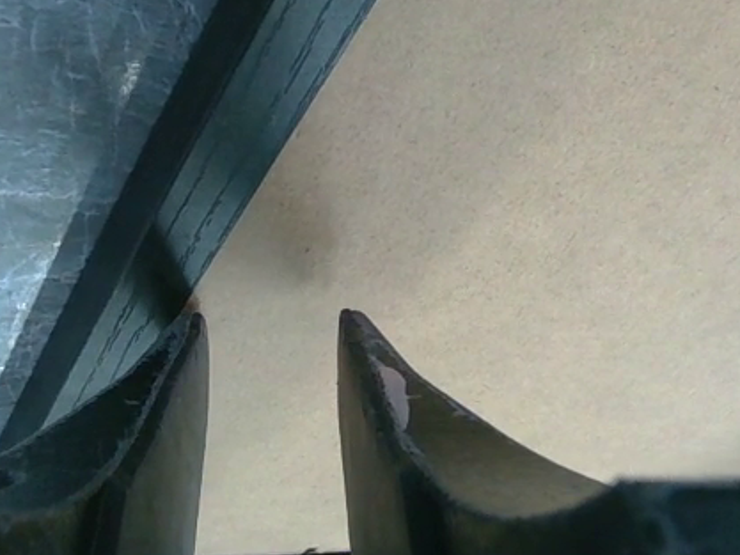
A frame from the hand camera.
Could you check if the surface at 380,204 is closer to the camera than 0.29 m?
Yes.
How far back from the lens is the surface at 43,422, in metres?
About 0.163 m.
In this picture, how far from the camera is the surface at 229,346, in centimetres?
About 17.1 cm.
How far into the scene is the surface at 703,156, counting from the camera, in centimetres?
About 18.1 cm.
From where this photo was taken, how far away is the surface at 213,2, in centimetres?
About 11.3 cm.
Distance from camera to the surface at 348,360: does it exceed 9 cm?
Yes.
